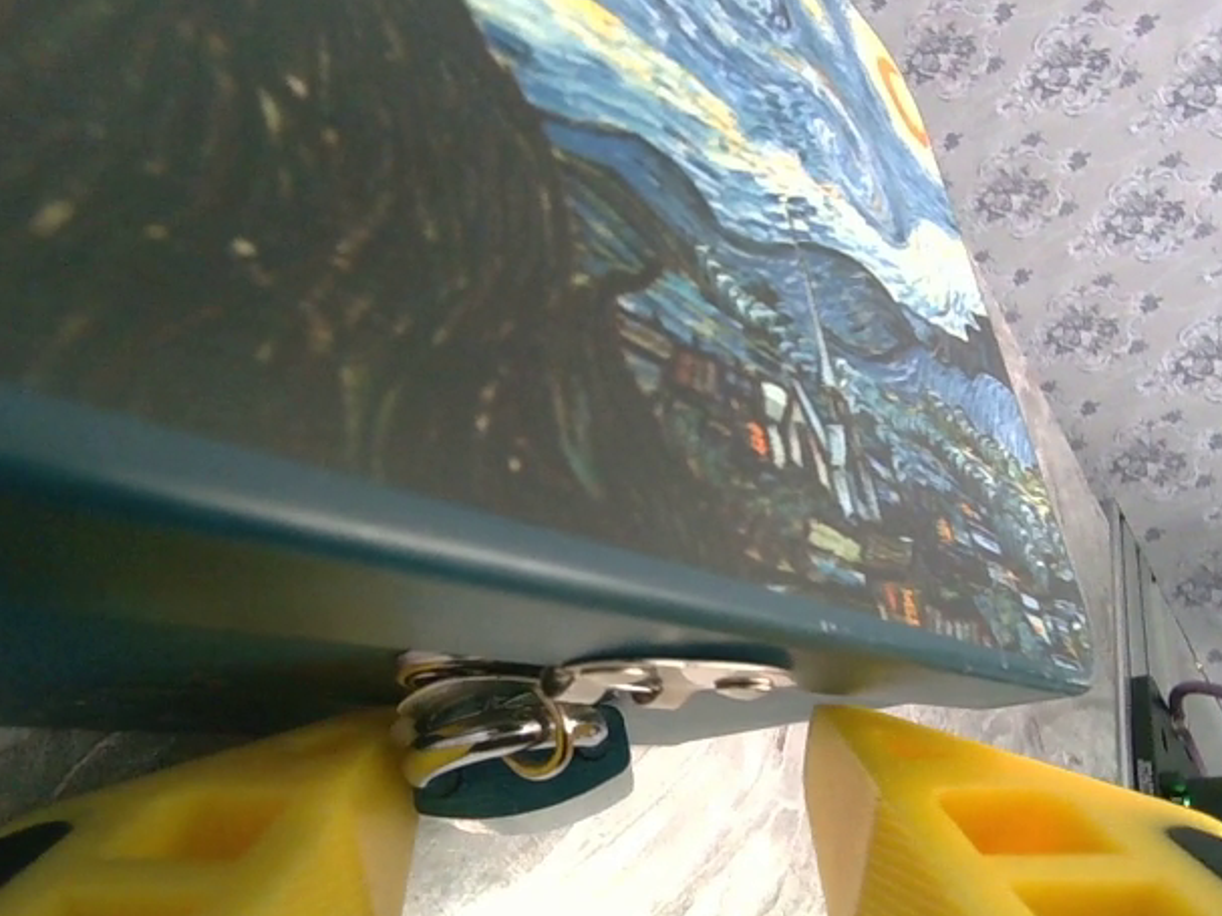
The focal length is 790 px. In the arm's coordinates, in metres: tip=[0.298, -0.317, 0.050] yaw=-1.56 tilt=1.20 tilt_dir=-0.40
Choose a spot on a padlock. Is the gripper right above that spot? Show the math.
Padlock: at (498, 729)
Spot straight below the gripper: (612, 749)
Gap right in the image ≈ -0.023 m
Gap up in the image ≈ -0.004 m
Image right, in the arm's axes = (cos(yaw), sin(yaw)) = (cos(-1.56), sin(-1.56)) = (0.011, -1.000)
Image up, in the arm's axes = (-sin(yaw), cos(yaw)) = (1.000, 0.011)
Move = gap right × image right + gap up × image up = -0.023 × (0.011, -1.000) + (-0.004) × (1.000, 0.011) = (-0.004, 0.023) m
Goal = tip + move = (0.298, -0.317) + (-0.004, 0.023) = (0.294, -0.294) m
Distance to move = √((-0.004)² + 0.023²) = 0.023 m
Lined up (within 0.02 m)? 0.023 ≥ 0.02, so no
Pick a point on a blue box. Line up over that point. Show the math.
Blue box: at (552, 270)
Spot straight below the gripper: (612, 749)
Gap right in the image ≈ -0.044 m
Gap up in the image ≈ 0.018 m
Image right, in the arm's axes = (cos(yaw), sin(yaw)) = (cos(-1.56), sin(-1.56)) = (0.011, -1.000)
Image up, in the arm's axes = (-sin(yaw), cos(yaw)) = (1.000, 0.011)
Move = gap right × image right + gap up × image up = -0.044 × (0.011, -1.000) + 0.018 × (1.000, 0.011) = (0.018, 0.044) m
Goal = tip + move = (0.298, -0.317) + (0.018, 0.044) = (0.316, -0.273) m
Distance to move = √(0.018² + 0.044²) = 0.048 m
Already lined up (within 0.02 m)? 0.048 ≥ 0.02, so no
